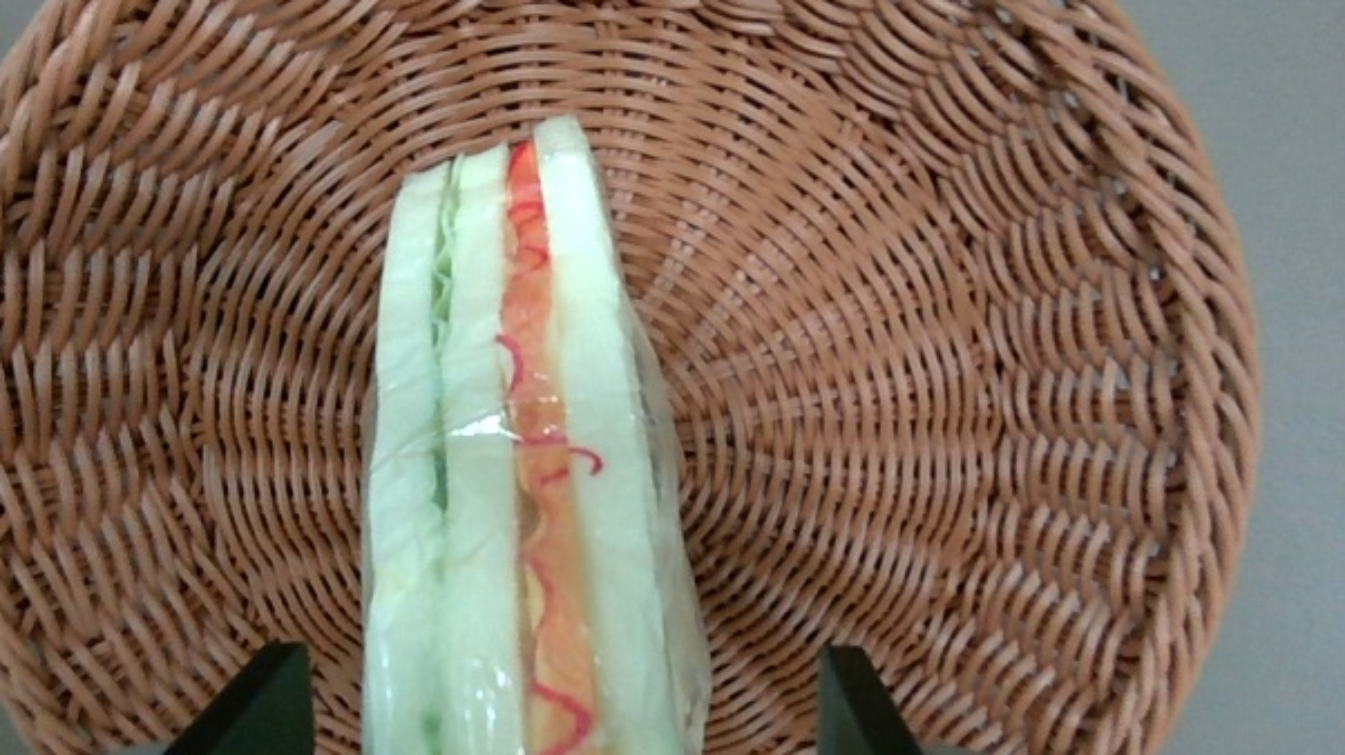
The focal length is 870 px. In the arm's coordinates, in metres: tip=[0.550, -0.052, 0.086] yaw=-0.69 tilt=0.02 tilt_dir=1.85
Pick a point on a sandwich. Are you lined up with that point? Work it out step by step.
Sandwich: pixel (526, 550)
Where the gripper would land: (571, 659)
Offset right in the image: about -0.005 m
Offset up in the image: about 0.028 m
Image right, in the arm's axes = (cos(yaw), sin(yaw)) = (cos(-0.69), sin(-0.69)) = (0.771, -0.637)
Image up, in the arm's axes = (-sin(yaw), cos(yaw)) = (0.637, 0.771)
Move = offset right * image right + offset up * image up = -0.005 * (0.771, -0.637) + 0.028 * (0.637, 0.771) = (0.014, 0.025) m
Target = tip + move = (0.550, -0.052) + (0.014, 0.025) = (0.564, -0.027) m
Distance to move = sqrt(0.014^2 + 0.025^2) = 0.029 m
Lined up (within 0.02 m)? 0.029 >= 0.02, so no
